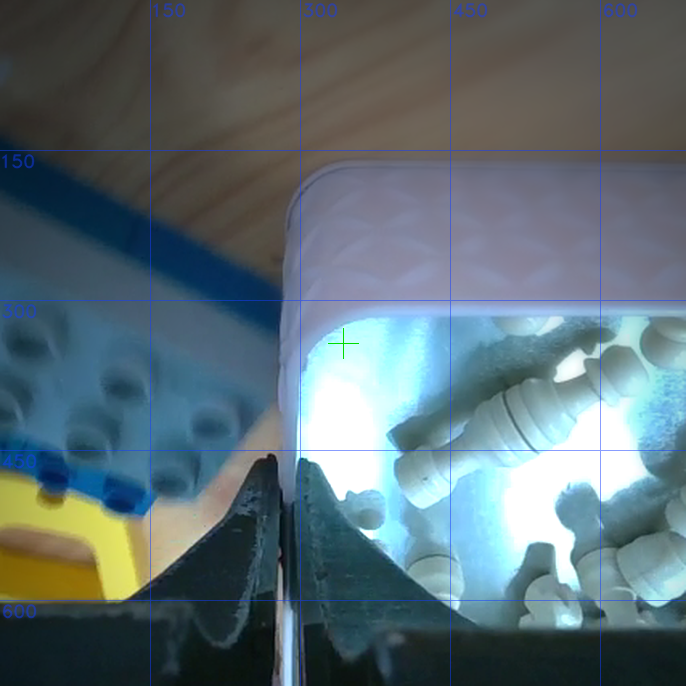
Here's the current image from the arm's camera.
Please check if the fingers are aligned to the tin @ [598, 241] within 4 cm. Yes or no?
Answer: No.
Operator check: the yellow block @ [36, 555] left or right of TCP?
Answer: left
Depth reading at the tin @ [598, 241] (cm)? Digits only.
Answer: 11
